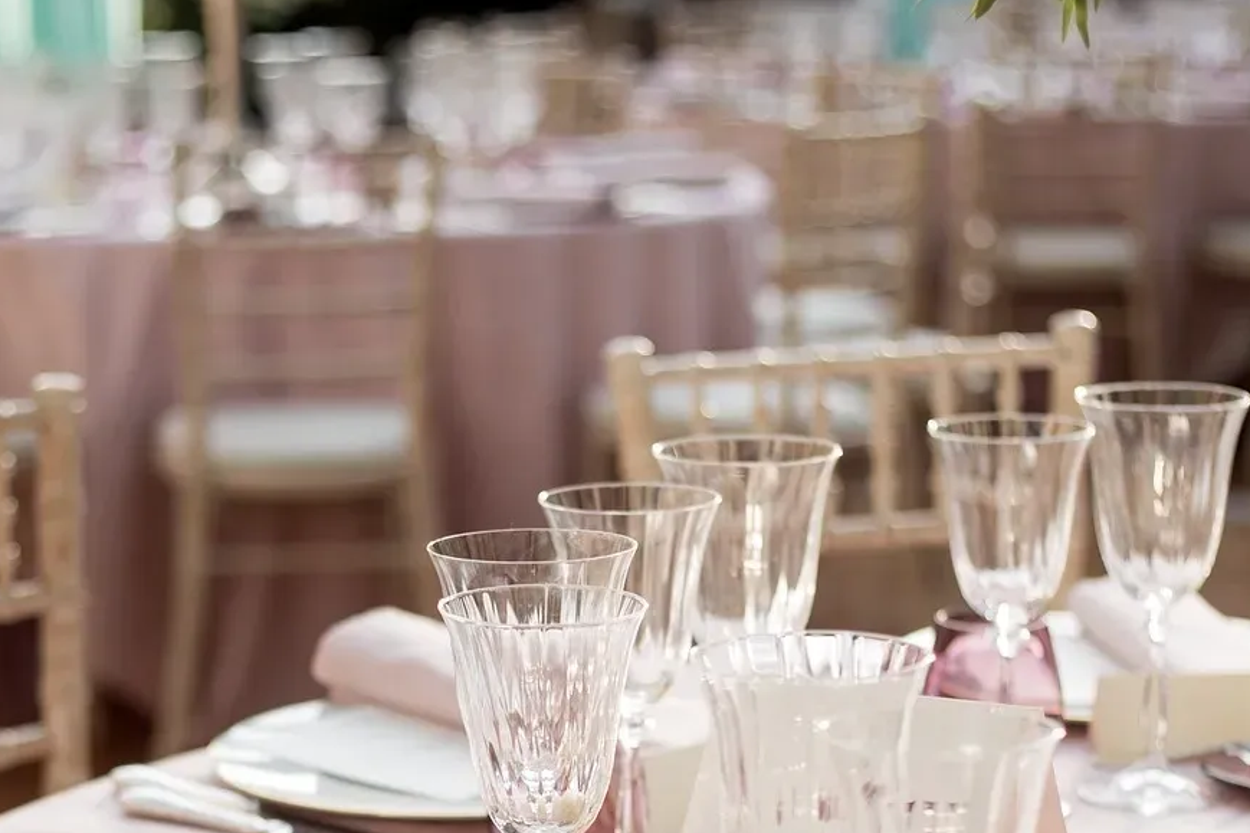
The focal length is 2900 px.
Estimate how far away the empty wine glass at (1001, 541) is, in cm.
164.0
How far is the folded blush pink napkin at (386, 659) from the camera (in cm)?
183.3
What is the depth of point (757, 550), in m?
1.563
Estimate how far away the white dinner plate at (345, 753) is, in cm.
168.4
